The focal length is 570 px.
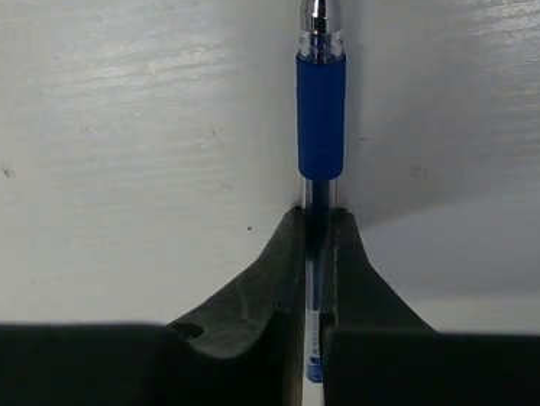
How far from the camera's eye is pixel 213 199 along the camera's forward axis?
0.148 metres

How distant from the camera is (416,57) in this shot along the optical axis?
117mm

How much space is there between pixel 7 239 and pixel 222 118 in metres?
0.073

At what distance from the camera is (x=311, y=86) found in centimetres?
11.7

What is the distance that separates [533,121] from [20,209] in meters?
0.130

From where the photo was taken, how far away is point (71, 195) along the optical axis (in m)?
0.151

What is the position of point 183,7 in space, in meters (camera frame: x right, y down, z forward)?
(-0.018, -0.040, 0.115)

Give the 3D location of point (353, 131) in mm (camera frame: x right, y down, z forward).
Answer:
(20, -17, 131)

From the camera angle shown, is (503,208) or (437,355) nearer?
(437,355)

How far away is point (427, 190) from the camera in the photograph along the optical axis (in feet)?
0.462

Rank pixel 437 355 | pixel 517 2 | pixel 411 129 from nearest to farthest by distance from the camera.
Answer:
1. pixel 437 355
2. pixel 517 2
3. pixel 411 129

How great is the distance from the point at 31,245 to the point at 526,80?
0.443 ft

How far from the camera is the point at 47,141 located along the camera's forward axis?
14.1cm

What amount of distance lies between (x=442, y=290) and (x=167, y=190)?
0.083 metres

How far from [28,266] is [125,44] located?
7.9 centimetres

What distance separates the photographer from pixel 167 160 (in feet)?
0.463

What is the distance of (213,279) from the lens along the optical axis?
0.168 metres

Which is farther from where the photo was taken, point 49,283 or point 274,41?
point 49,283

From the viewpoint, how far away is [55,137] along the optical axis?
0.140 metres

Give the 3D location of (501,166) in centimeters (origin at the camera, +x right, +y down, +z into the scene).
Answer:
(5.7, -0.9, 13.4)

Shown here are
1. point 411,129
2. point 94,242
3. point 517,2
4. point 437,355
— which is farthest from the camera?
point 94,242

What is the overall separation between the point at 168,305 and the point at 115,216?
1.44 inches

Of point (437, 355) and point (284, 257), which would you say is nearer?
point (437, 355)
